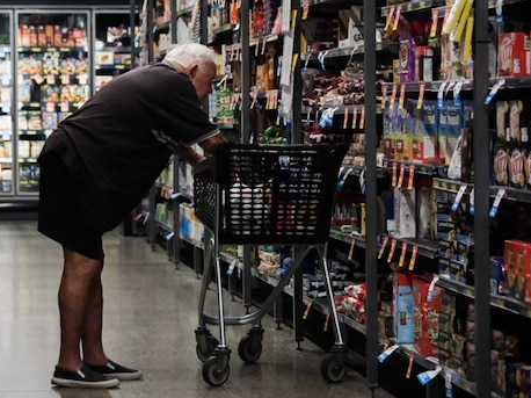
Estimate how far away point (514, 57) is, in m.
4.523
